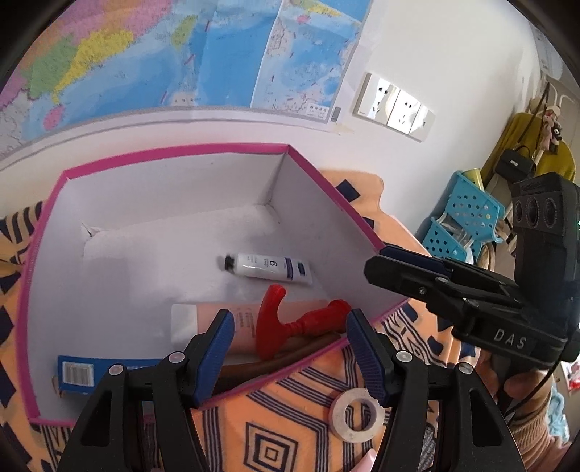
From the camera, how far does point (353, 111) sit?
12.19 inches

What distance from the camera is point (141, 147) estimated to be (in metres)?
0.213

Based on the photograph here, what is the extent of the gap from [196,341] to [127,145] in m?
0.267

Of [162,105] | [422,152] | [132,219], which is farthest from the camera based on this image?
[422,152]

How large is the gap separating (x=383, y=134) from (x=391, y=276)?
1.235ft

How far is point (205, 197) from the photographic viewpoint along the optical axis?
0.276 metres

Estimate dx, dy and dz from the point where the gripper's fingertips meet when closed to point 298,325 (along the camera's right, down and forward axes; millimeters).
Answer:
(7, 26, 59)

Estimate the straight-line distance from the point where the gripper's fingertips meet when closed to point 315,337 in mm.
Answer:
87

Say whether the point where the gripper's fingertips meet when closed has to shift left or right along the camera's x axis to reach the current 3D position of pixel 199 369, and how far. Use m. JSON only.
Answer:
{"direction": "left", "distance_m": 0.033}

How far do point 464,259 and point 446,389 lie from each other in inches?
32.87

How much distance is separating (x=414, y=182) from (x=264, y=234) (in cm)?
49.0

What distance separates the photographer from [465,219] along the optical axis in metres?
0.625

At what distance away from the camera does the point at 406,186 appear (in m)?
0.537

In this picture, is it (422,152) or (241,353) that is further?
(422,152)

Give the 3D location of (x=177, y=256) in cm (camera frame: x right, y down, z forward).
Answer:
(-13.3, 0.1, 23.7)

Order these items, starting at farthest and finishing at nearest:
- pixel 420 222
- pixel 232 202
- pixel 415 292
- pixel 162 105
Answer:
1. pixel 420 222
2. pixel 232 202
3. pixel 162 105
4. pixel 415 292

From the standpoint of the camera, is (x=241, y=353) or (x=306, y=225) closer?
(x=241, y=353)

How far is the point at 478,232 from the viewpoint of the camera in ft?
1.926

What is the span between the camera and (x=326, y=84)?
0.257 metres

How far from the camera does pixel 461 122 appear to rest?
1.379 feet

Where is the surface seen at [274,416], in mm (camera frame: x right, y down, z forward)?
(-15, 143, 161)

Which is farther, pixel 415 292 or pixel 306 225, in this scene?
pixel 306 225

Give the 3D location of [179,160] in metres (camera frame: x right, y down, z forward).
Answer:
(-0.127, -0.108, 0.214)

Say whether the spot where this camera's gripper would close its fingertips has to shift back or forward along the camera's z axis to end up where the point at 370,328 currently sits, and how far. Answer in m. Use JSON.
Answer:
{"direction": "back", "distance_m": 0.039}

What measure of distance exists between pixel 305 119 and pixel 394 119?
0.199 metres

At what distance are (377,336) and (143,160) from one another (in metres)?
0.263

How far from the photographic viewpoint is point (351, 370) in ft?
0.684
